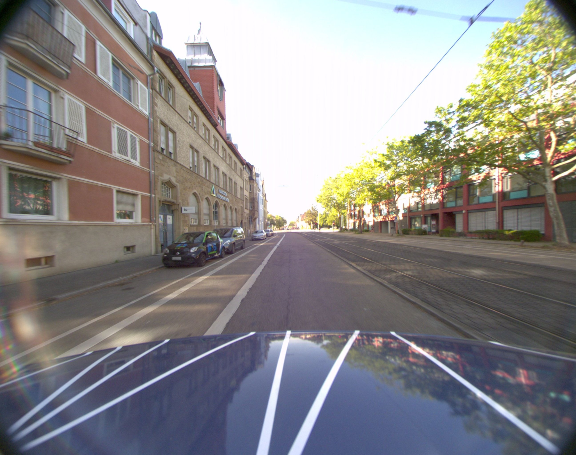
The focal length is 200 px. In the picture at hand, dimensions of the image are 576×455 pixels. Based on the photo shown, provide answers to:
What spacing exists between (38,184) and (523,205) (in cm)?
3114

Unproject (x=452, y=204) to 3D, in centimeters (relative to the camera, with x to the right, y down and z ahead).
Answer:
(2075, -320, 2573)

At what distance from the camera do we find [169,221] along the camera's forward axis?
47.4 ft

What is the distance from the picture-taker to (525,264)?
8.05 metres

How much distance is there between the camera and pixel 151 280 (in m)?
7.16

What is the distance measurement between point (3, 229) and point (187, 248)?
484 centimetres

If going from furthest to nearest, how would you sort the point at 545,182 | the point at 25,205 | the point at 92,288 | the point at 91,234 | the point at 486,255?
the point at 545,182, the point at 486,255, the point at 91,234, the point at 25,205, the point at 92,288

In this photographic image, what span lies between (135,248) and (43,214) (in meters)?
3.77

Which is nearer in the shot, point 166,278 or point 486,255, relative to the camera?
point 166,278

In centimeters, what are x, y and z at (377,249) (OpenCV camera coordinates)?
(578, 127, 1317)

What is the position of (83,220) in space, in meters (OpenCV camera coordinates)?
(-8.19, -0.38, 8.03)

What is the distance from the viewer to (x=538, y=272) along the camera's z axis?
21.1ft

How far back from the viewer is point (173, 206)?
1458 cm

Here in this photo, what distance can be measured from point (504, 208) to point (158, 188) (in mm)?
29435

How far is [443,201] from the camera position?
88.3 ft

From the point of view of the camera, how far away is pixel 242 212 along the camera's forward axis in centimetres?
3509

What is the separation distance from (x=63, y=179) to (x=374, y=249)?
49.7 feet

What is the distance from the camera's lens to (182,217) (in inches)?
606

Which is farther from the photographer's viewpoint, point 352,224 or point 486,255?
point 352,224

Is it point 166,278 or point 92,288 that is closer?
point 92,288

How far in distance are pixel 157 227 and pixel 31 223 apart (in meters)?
5.97

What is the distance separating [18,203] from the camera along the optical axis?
6600 mm

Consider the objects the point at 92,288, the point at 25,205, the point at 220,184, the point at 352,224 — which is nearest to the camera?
the point at 92,288
